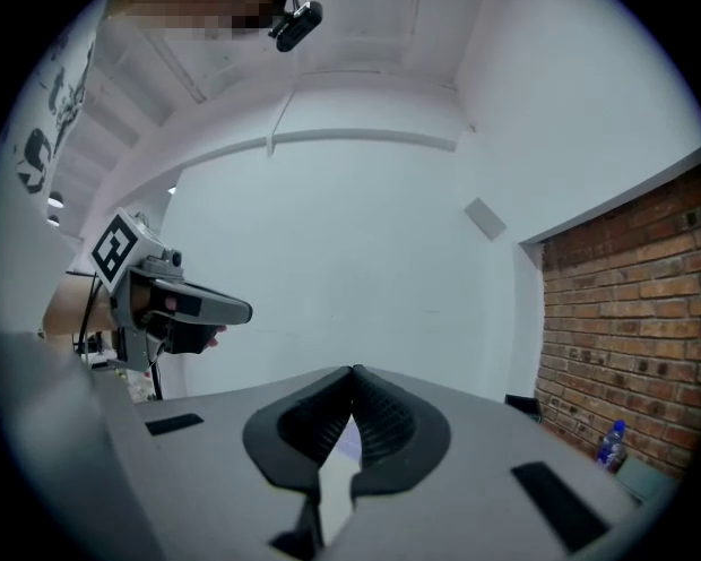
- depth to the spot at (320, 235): 36.1 inches
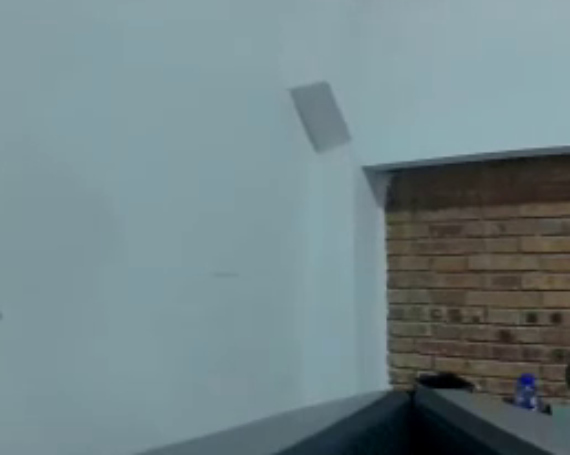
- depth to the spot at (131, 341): 27.8 inches
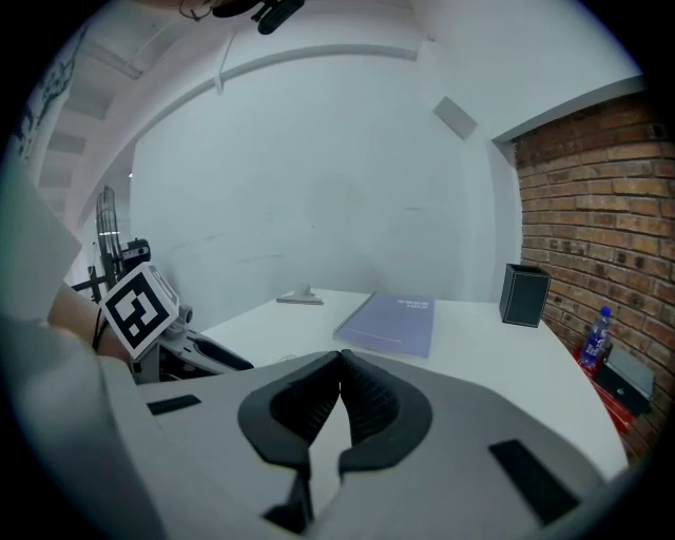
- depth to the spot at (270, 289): 32.5 inches
